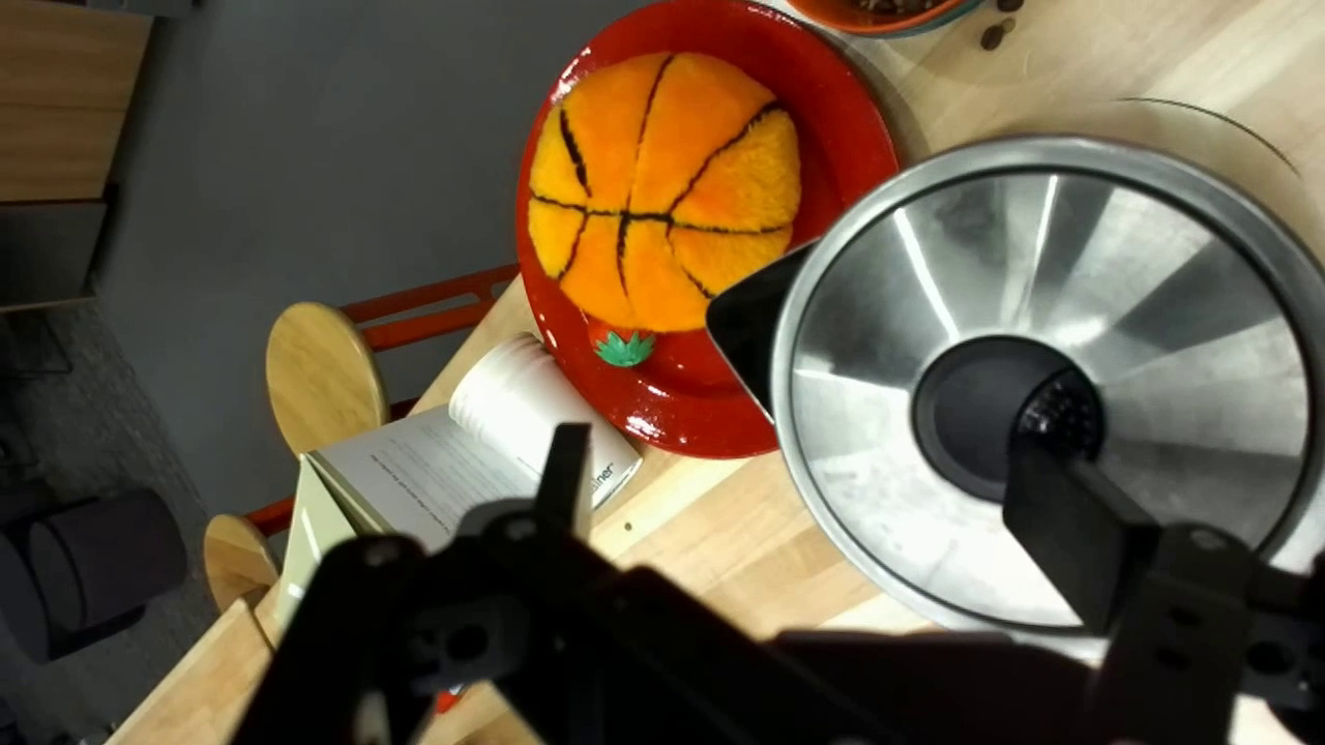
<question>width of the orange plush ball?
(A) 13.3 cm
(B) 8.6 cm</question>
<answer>(A)</answer>
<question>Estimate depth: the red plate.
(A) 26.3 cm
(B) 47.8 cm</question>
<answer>(B)</answer>
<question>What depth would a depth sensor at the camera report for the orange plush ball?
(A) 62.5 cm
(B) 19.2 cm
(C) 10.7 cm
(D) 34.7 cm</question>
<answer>(D)</answer>
